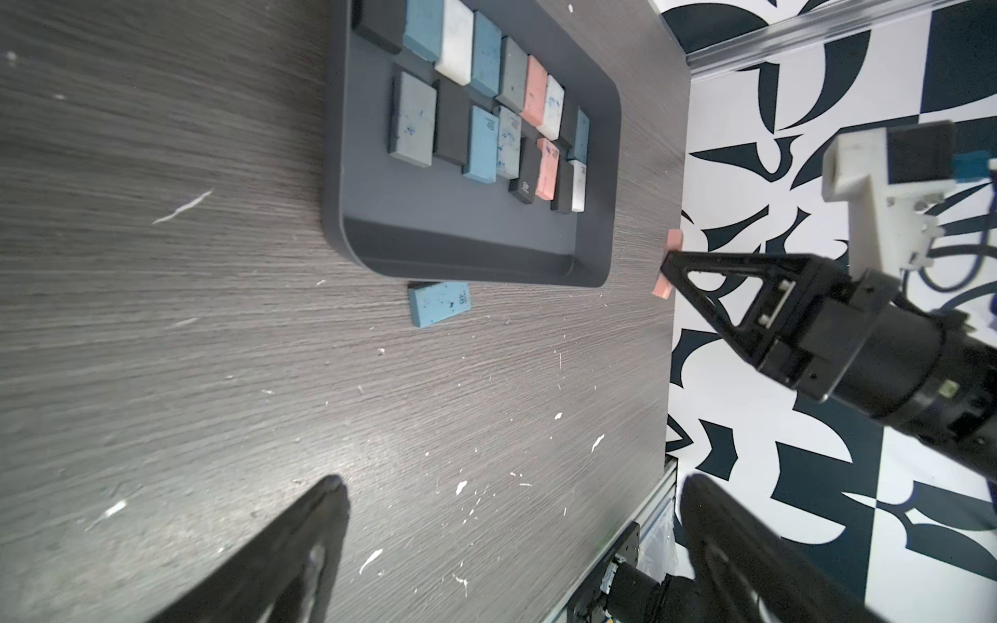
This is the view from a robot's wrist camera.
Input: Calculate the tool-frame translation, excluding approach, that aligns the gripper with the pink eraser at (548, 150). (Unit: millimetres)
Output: Right 37 millimetres and up 59 millimetres
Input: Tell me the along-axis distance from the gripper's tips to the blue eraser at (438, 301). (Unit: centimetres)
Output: 14.9 centimetres
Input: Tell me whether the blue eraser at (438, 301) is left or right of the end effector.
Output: Left
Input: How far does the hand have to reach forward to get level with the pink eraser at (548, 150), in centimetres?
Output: 27.1 centimetres
